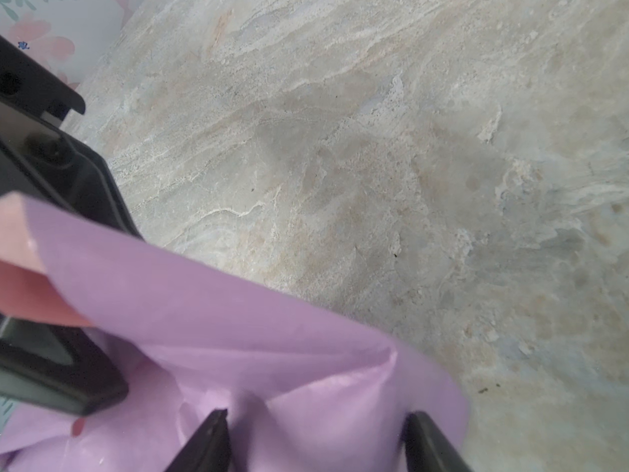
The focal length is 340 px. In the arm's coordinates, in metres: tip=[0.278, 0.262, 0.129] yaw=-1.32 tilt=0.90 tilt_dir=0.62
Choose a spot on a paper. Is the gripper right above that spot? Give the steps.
Paper: pixel (319, 385)
Spot straight below the gripper: (315, 430)
Offset right in the image ≈ 0.008 m
Offset up in the image ≈ 0.011 m
Image right, in the arm's axes = (cos(yaw), sin(yaw)) = (cos(-1.32), sin(-1.32)) = (0.248, -0.969)
Image up, in the arm's axes = (-sin(yaw), cos(yaw)) = (0.969, 0.248)
Move = offset right × image right + offset up × image up = 0.008 × (0.248, -0.969) + 0.011 × (0.969, 0.248) = (0.013, -0.005) m
Goal = tip + move = (0.278, 0.262) + (0.013, -0.005) = (0.291, 0.257) m
Distance to move = √(0.013² + (-0.005)²) = 0.014 m
Lined up (within 0.02 m)? 0.014 < 0.02, so yes
